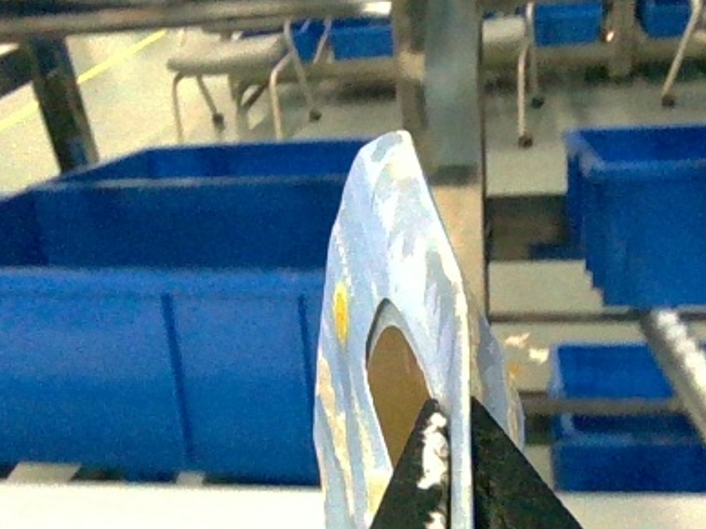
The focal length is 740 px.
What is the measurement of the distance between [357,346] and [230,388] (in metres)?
0.408

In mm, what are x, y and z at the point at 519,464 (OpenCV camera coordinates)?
(19, 22, 81)

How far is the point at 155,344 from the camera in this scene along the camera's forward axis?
0.540 meters

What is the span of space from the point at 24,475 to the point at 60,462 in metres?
0.038

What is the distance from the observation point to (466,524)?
2.93 inches

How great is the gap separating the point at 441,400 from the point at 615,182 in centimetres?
75.9

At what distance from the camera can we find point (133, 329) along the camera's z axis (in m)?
0.538

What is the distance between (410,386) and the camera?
0.426 feet

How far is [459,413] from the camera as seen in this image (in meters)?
0.085

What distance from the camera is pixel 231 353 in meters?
0.532

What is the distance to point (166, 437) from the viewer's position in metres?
0.567

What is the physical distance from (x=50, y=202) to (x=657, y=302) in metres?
0.732

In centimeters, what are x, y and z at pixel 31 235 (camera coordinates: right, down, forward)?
(-38.5, -3.6, 89.1)

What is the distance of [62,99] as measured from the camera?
1169 millimetres

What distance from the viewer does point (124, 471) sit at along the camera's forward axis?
597mm

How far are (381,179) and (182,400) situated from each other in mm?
457

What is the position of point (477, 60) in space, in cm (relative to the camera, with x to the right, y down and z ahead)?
(5.7, -9.4, 33.1)
